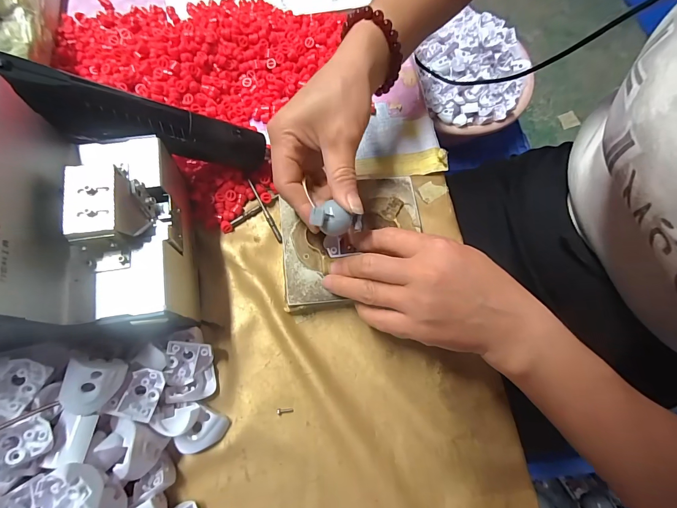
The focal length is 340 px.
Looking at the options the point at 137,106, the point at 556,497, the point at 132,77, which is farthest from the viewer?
the point at 556,497

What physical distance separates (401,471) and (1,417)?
0.844 feet

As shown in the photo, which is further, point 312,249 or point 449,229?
point 449,229

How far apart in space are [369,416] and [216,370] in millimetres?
124

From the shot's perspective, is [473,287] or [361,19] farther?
[361,19]

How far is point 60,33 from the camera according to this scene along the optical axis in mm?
349

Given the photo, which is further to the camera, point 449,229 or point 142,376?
point 449,229

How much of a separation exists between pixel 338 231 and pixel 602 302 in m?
0.261

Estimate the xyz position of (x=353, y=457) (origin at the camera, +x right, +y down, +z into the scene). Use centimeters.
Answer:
(1.1, 15.3, 25.3)

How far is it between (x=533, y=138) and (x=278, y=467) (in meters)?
1.552

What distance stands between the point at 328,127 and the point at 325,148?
1.3 cm

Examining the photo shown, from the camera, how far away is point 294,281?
10.40 inches

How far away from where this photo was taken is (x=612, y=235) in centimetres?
28.0

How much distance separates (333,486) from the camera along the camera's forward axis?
0.247 m

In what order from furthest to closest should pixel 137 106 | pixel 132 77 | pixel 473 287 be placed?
pixel 132 77
pixel 137 106
pixel 473 287

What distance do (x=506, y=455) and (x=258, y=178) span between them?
306mm

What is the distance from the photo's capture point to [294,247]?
272mm

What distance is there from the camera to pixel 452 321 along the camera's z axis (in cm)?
20.7

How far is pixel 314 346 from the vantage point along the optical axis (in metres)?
0.272

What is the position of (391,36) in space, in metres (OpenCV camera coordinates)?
(0.037, -0.154, 0.244)

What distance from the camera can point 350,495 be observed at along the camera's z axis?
0.811 ft

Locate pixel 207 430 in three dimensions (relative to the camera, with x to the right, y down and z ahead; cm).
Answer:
(-9.4, 12.6, 23.6)

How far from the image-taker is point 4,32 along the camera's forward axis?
28.3 cm
